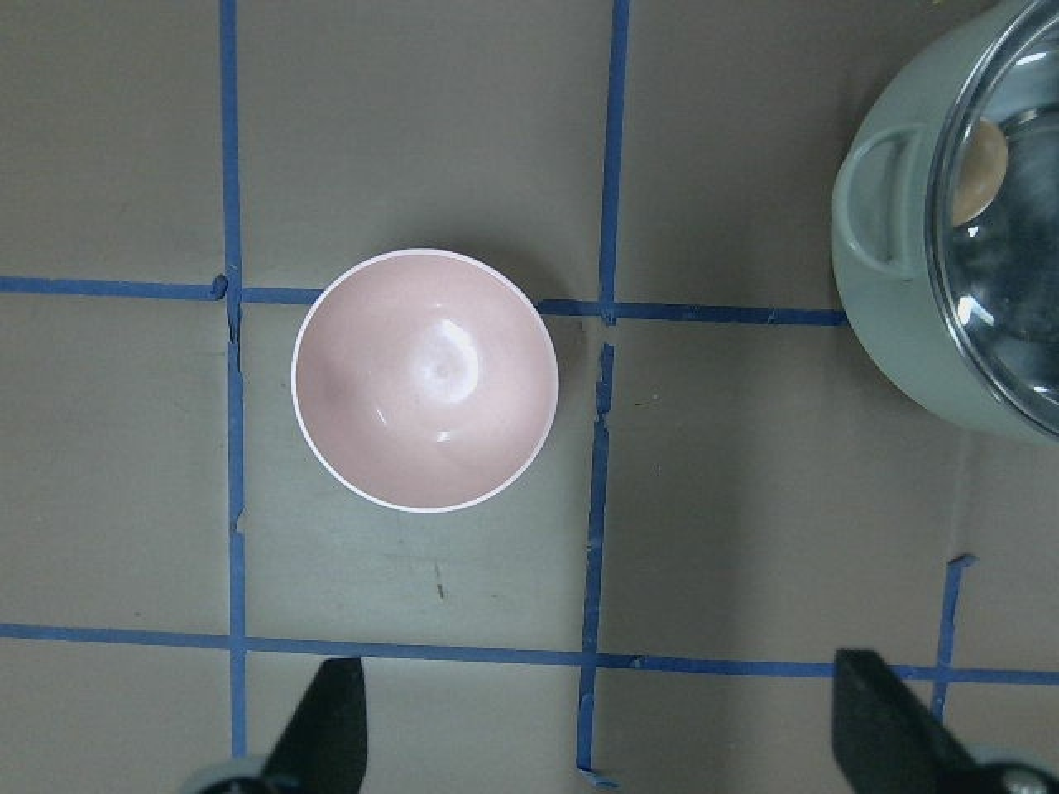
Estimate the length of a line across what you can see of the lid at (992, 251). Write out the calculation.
Physical size ≈ 15.5 cm
Edge pixels: (992, 42), (992, 392)
Size in pixels = 392 - 42 = 350 px
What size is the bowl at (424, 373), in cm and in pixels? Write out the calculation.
Physical size ≈ 15.2 cm
Edge pixels: (292, 381), (556, 381)
Size in pixels = 556 - 292 = 264 px
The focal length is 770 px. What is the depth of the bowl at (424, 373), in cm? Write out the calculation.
Depth = focal length * physical size / size in pixels = 770 * 15.2 / 264 = 44.3 cm
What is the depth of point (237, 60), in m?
0.468
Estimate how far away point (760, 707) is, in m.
0.524
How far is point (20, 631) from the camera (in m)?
0.524
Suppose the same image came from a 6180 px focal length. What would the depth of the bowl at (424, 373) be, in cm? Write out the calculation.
Depth = focal length * physical size / size in pixels = 6180 * 15.2 / 264 = 355.8 cm
